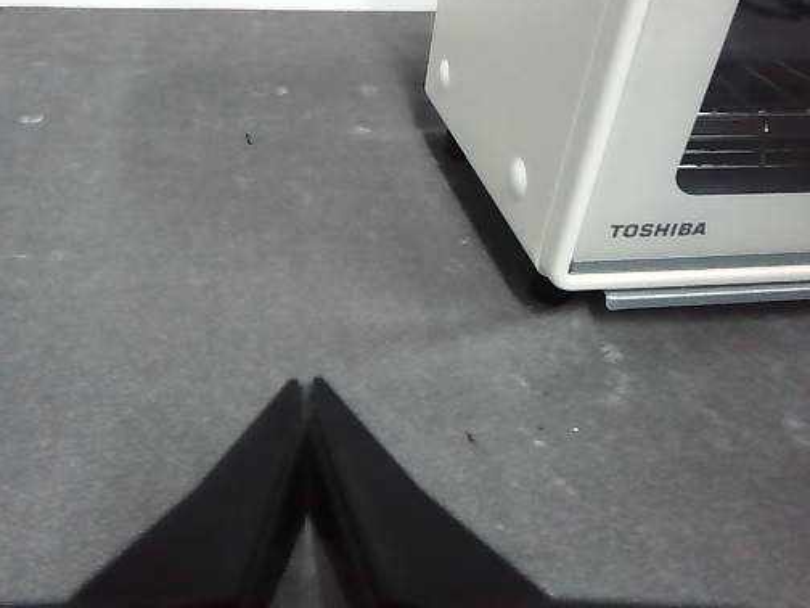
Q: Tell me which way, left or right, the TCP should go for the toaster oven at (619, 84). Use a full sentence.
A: From the hand's current position, the toaster oven at (619, 84) is to the right.
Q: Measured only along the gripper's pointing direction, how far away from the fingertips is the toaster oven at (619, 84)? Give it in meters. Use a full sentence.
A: Looking down the gripper's axis, the fingertips are behind the toaster oven at (619, 84) by 0.151 m.
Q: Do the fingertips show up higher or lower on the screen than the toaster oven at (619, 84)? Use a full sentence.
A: In the camera image, the fingertips appear lower than the toaster oven at (619, 84).
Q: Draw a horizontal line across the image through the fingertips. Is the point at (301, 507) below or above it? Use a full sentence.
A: The point at (301, 507) appears below the fingertips in the image.
